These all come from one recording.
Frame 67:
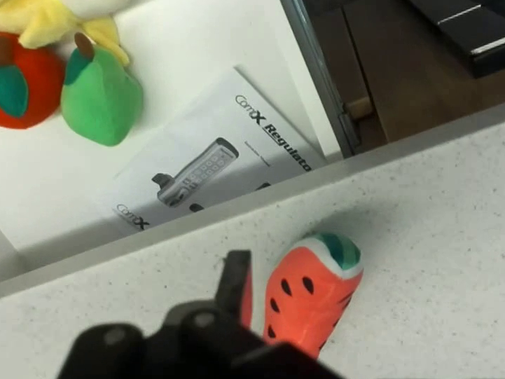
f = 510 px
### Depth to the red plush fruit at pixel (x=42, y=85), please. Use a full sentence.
The distance between the lens and the red plush fruit at pixel (x=42, y=85) is 17.2 inches.

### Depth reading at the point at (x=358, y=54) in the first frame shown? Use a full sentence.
The distance from the camera to the point at (x=358, y=54) in the first frame shown is 25.0 inches.

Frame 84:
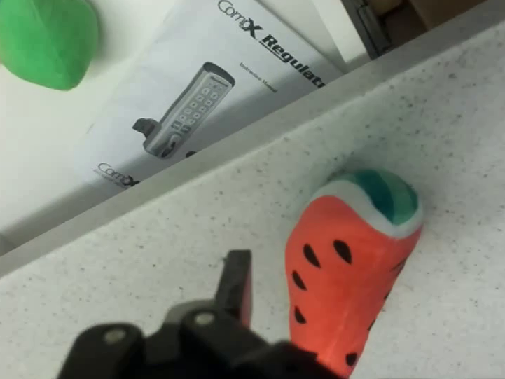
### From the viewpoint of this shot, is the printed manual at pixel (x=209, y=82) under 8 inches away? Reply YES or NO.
NO

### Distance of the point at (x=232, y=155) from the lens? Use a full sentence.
The z-distance from the camera to the point at (x=232, y=155) is 9.7 inches.

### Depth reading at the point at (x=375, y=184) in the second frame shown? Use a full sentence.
Seen from the camera, the point at (x=375, y=184) in the second frame shown lies at a depth of 7.8 inches.

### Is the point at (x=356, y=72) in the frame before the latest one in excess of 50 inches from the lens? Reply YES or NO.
NO

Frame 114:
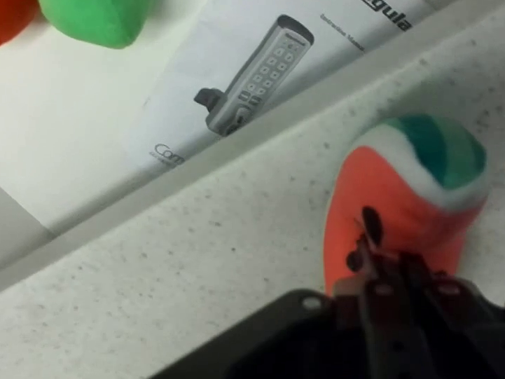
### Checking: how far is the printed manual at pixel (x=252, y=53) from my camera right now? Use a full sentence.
From the lens, the printed manual at pixel (x=252, y=53) is about 13.1 inches away.

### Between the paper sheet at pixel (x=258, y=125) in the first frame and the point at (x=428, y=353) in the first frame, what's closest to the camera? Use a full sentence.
Between the paper sheet at pixel (x=258, y=125) in the first frame and the point at (x=428, y=353) in the first frame, the one more in the foreground is the point at (x=428, y=353) in the first frame.

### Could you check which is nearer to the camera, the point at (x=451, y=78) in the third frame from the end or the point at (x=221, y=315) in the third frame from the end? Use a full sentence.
From the camera's viewpoint, the closer of the point at (x=451, y=78) in the third frame from the end and the point at (x=221, y=315) in the third frame from the end is the point at (x=221, y=315) in the third frame from the end.

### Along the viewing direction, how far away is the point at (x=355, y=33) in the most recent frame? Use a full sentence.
Measured from the camera, the point at (x=355, y=33) in the most recent frame is 12.5 inches away.

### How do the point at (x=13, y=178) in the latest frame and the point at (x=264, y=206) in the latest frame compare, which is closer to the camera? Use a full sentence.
Comparing how far the point at (x=13, y=178) in the latest frame and the point at (x=264, y=206) in the latest frame are from the camera, the nearer is the point at (x=264, y=206) in the latest frame.

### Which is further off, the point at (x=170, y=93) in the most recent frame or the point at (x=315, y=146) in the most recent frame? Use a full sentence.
Of the point at (x=170, y=93) in the most recent frame and the point at (x=315, y=146) in the most recent frame, the more remote from the camera is the point at (x=170, y=93) in the most recent frame.

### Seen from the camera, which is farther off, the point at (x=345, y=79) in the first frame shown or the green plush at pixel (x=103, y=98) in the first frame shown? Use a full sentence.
From the camera's viewpoint, the farther of the point at (x=345, y=79) in the first frame shown and the green plush at pixel (x=103, y=98) in the first frame shown is the point at (x=345, y=79) in the first frame shown.

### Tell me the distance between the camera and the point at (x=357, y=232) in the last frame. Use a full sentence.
The z-distance from the camera to the point at (x=357, y=232) in the last frame is 6.4 inches.

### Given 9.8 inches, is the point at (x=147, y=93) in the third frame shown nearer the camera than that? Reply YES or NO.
NO

